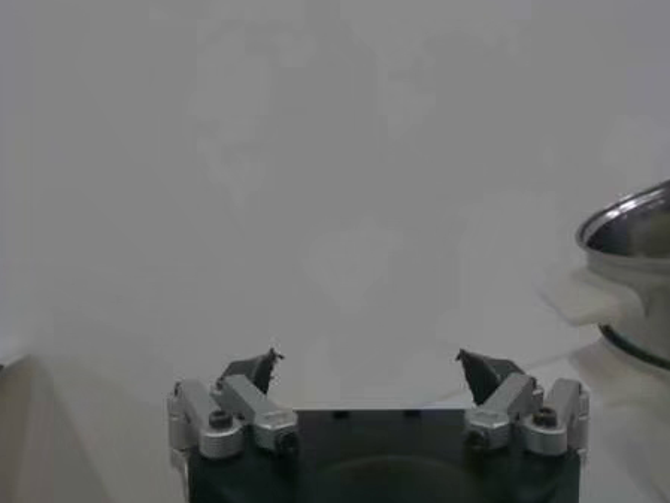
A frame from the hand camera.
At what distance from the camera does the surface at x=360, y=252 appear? 0.645 m
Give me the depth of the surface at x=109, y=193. 0.625 m
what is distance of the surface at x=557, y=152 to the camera 0.619 m
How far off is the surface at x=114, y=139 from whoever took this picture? 0.612 m
